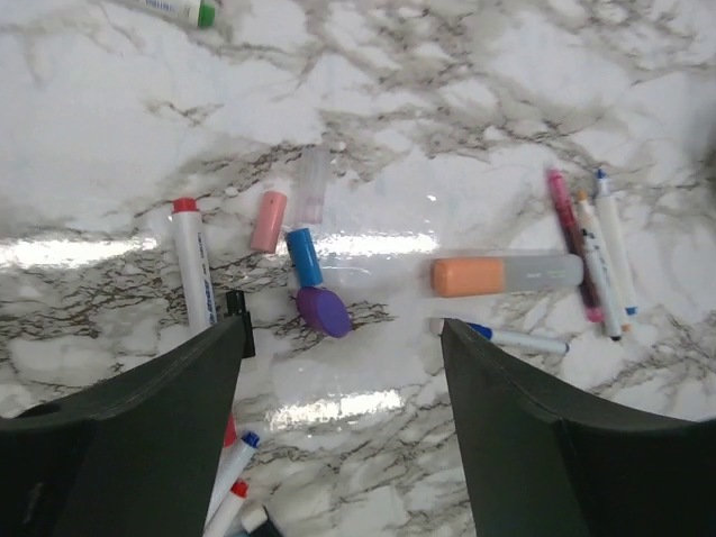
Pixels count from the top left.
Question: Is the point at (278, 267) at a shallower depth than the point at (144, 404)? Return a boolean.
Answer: false

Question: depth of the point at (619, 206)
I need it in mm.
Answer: around 334 millimeters

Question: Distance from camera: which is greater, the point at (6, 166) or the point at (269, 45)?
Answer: the point at (269, 45)

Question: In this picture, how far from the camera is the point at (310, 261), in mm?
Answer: around 229 millimeters

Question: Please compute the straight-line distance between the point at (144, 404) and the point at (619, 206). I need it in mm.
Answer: around 357 millimeters

